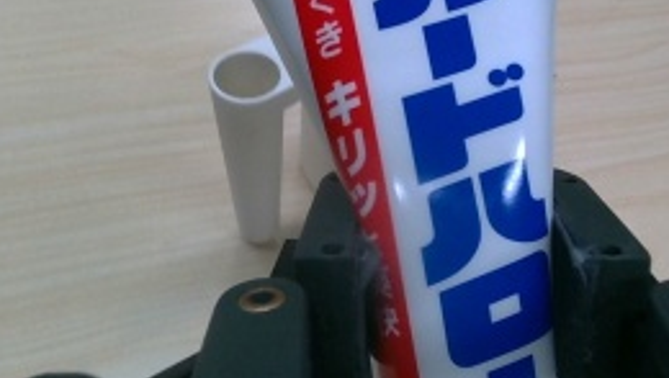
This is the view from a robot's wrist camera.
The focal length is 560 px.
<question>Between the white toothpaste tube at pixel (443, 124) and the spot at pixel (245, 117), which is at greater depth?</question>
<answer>That would be the spot at pixel (245, 117).</answer>
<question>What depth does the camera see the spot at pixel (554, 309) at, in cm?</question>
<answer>Maybe 8 cm.</answer>
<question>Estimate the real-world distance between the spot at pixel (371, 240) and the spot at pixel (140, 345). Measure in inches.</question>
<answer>My estimate is 7 in.</answer>
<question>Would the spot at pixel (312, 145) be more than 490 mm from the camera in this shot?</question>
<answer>No</answer>
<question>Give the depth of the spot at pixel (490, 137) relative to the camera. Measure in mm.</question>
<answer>78 mm from the camera.</answer>
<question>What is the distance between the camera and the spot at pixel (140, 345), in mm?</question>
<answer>Roughly 223 mm.</answer>
